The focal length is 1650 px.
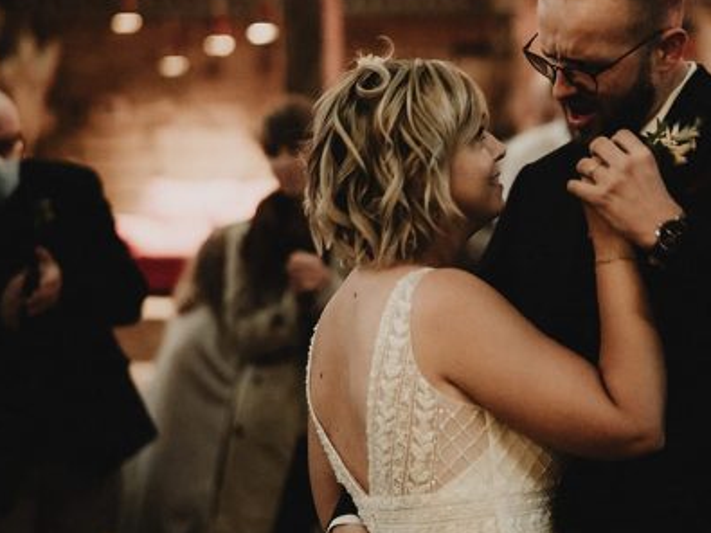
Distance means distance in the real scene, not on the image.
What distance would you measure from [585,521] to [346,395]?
423 mm

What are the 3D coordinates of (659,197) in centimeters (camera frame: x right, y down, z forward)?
(42, -10, 225)

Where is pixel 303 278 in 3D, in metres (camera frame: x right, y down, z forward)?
(-0.14, 0.03, 4.50)

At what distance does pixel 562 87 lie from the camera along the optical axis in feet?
8.18

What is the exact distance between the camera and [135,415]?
4520 mm

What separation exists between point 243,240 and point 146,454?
0.82 m

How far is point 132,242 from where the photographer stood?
926 cm

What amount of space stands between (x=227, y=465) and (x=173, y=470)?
0.45 meters

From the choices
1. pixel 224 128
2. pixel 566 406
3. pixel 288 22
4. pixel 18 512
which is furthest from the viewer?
pixel 224 128

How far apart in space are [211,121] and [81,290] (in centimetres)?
551

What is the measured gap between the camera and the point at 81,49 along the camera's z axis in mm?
10045

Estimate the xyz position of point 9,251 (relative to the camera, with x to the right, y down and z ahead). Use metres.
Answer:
(-0.91, -0.04, 4.42)

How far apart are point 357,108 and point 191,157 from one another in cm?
749

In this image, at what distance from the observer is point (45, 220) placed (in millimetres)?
4409

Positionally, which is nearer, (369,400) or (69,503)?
(369,400)

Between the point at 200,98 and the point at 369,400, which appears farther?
the point at 200,98

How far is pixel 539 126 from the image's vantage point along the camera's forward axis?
21.5 ft

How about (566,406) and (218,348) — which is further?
(218,348)

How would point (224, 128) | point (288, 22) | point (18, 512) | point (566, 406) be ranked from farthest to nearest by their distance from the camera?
point (224, 128)
point (288, 22)
point (18, 512)
point (566, 406)

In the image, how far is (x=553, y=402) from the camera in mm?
2310

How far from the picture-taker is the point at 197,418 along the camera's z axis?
509 centimetres

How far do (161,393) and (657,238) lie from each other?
312 cm

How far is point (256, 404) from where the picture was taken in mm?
4717
